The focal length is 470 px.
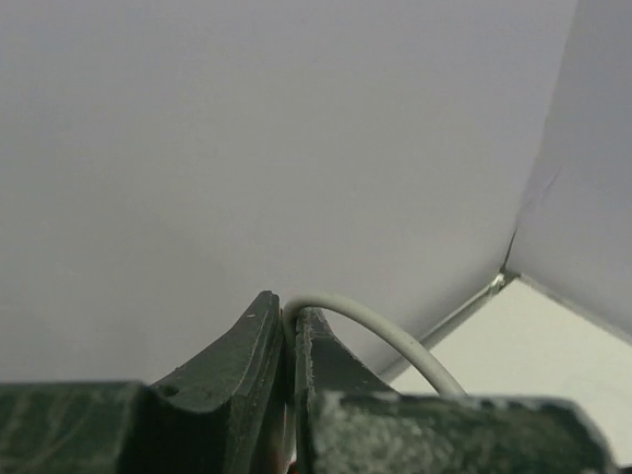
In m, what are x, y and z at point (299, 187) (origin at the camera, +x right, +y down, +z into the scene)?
(-0.013, -0.038, 0.364)

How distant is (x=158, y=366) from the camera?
0.357 m

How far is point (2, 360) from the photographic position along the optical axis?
0.890 ft

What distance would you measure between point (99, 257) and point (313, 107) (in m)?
0.173

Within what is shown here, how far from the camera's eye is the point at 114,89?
0.793ft

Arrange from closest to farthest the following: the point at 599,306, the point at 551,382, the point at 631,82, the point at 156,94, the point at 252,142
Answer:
the point at 156,94
the point at 252,142
the point at 631,82
the point at 551,382
the point at 599,306

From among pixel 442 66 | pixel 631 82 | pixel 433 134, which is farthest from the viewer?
pixel 631 82

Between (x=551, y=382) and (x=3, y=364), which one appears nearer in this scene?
(x=3, y=364)

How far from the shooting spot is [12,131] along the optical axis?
0.724ft

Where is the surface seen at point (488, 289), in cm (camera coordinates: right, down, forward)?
(25.5, 7.9, 70.1)

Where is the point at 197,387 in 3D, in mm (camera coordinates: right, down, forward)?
(-19, 24, 75)

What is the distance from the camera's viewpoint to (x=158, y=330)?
340mm

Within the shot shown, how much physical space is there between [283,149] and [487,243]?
413mm

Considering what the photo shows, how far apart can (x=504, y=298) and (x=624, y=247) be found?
166mm

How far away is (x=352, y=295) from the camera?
1.604ft

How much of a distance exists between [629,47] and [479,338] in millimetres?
366

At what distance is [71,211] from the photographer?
257mm

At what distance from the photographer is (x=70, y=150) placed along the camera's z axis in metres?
0.241

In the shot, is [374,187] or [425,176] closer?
[374,187]

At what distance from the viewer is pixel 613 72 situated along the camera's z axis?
0.497 meters

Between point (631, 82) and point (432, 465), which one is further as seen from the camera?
point (631, 82)

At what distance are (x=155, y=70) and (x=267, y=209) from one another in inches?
5.20

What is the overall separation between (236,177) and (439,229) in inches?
11.70
